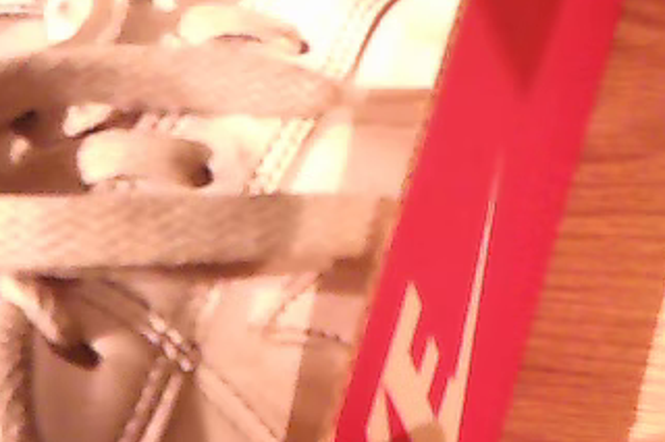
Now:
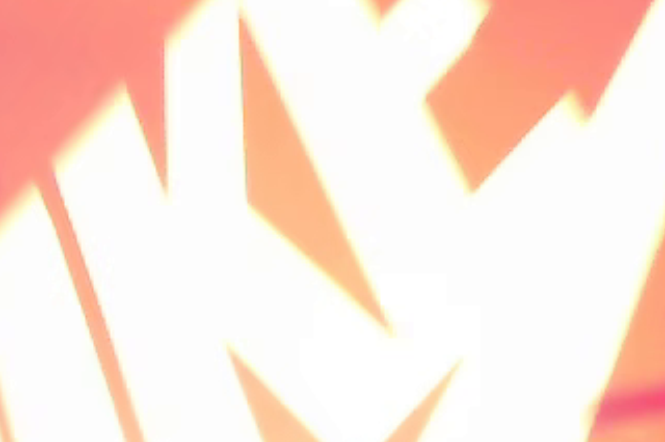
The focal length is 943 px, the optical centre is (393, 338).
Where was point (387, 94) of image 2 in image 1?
out of view
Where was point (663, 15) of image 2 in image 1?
out of view
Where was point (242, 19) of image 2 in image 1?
out of view
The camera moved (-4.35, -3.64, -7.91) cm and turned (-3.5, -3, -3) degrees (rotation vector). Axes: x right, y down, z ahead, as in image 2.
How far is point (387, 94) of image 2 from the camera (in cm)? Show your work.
In image 1: out of view, so can't triangulate
Depth by eye ≈ 19.9 cm
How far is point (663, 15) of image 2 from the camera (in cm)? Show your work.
In image 1: out of view, so can't triangulate
Depth by eye ≈ 18.2 cm
